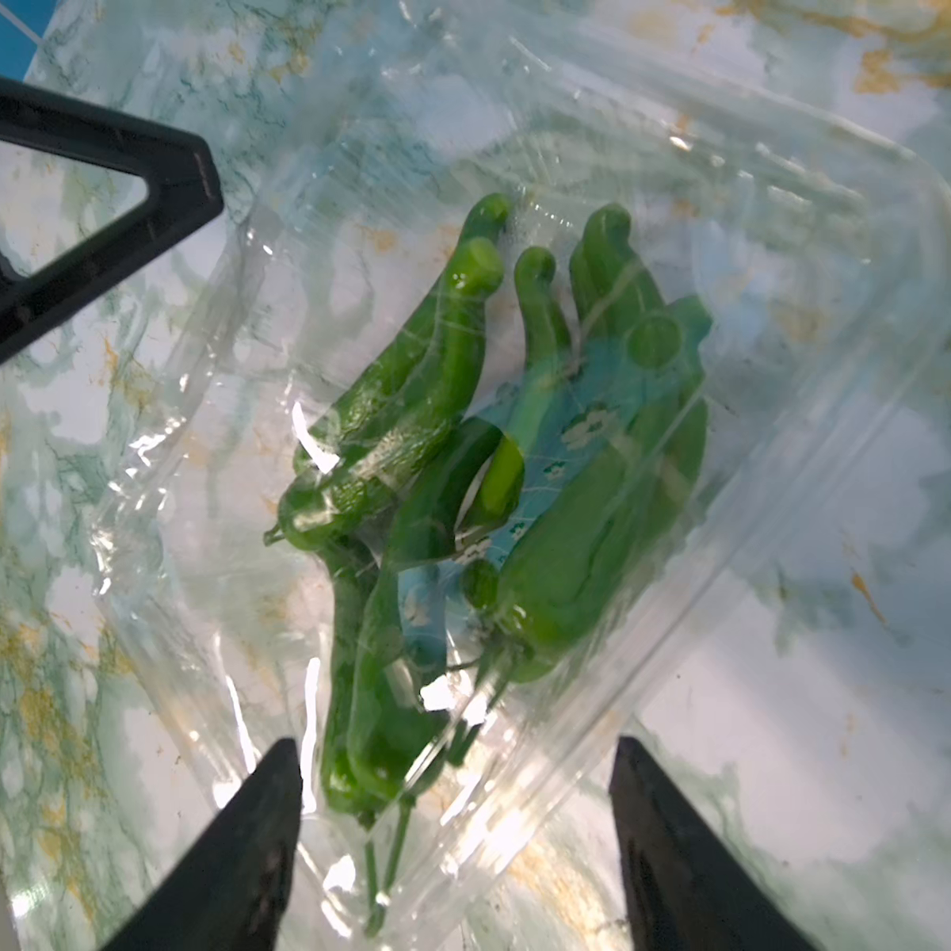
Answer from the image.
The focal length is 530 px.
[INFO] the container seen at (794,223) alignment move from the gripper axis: right: 8.9cm / up: 7.9cm
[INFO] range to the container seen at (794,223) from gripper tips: 14.7cm
